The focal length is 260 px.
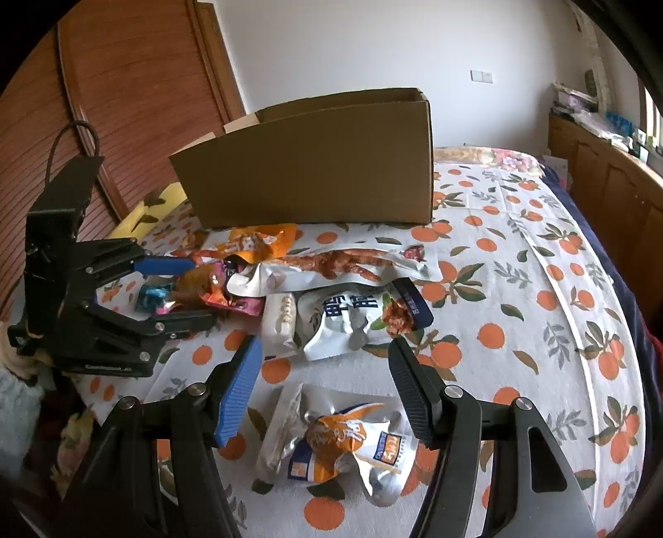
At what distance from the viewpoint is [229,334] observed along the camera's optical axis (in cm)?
18.9

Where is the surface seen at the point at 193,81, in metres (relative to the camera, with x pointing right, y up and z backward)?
(-0.581, 0.852, -0.772)

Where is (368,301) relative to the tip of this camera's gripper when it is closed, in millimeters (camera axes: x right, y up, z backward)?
(27, 19, -34)

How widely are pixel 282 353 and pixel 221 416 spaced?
0.093 m

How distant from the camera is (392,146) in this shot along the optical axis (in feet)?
0.628

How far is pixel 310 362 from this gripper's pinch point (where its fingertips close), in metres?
0.038

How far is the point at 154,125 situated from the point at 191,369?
96.5cm

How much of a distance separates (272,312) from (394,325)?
0.277 feet

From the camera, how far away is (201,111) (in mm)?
871

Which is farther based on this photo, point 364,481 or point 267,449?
point 267,449

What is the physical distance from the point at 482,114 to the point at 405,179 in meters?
1.939

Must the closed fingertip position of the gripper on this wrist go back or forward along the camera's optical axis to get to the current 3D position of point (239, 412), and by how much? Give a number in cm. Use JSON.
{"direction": "back", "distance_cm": 5.0}

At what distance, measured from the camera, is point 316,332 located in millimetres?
156

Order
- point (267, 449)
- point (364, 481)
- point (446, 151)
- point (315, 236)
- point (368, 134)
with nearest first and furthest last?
point (364, 481) < point (267, 449) < point (368, 134) < point (315, 236) < point (446, 151)

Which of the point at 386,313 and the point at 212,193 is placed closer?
the point at 386,313

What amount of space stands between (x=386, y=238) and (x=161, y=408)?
0.730 feet

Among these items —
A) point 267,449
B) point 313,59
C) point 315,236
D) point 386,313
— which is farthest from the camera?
point 313,59

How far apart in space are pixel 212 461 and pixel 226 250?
0.751 feet

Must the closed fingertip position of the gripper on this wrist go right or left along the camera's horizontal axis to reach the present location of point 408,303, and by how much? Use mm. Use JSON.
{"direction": "right", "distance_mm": 52}

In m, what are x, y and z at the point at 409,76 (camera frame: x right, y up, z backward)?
(0.605, 1.426, -1.352)

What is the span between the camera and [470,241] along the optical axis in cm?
21.0

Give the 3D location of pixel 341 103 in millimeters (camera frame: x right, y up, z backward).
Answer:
(27, 288, -359)

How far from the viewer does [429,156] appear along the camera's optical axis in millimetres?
188

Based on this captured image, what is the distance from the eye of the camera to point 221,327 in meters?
0.197

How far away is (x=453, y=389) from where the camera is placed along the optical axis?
2.85 inches

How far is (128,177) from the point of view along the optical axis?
0.622 m

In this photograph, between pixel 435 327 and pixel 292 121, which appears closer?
pixel 435 327
